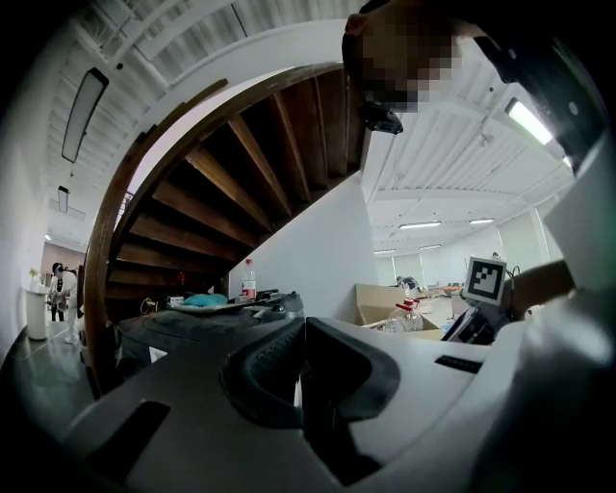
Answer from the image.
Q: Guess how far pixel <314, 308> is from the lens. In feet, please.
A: Its depth is about 5 feet.
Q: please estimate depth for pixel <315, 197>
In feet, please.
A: About 5 feet.
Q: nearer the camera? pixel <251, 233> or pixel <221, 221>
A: Pixel <221, 221> is closer.
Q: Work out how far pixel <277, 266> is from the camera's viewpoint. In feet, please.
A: Around 5 feet.
